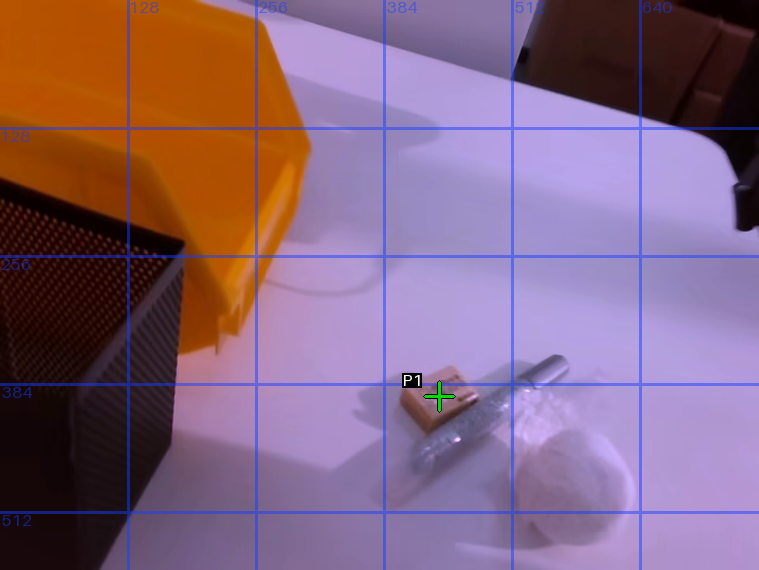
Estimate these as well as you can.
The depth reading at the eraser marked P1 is 34 centimetres.
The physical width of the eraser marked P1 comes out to 2 centimetres.
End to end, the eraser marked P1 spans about 3 centimetres.
